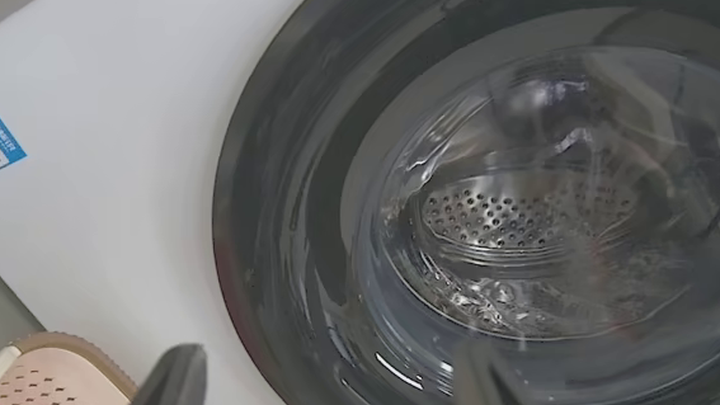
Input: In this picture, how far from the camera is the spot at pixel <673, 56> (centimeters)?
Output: 39.7
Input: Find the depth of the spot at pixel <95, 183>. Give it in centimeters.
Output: 51.5
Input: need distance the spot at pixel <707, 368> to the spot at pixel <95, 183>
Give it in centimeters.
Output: 52.1
